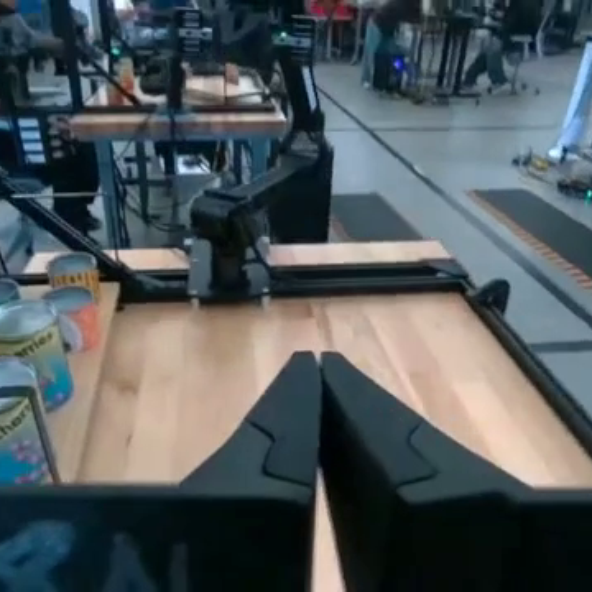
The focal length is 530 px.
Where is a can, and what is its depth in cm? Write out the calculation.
Location: (22, 323)
Edges: (2, 305), (73, 385)
Size in the image = sqrt((73 - 2)^2 + (385 - 305)^2) = 107 px
Actual size: about 10.8 cm
Depth = focal length * actual size / size in the image = 530 * 10.8 / 107 = 53.5 cm
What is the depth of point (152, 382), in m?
0.651
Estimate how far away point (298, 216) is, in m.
2.836
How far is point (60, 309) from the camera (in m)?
0.606
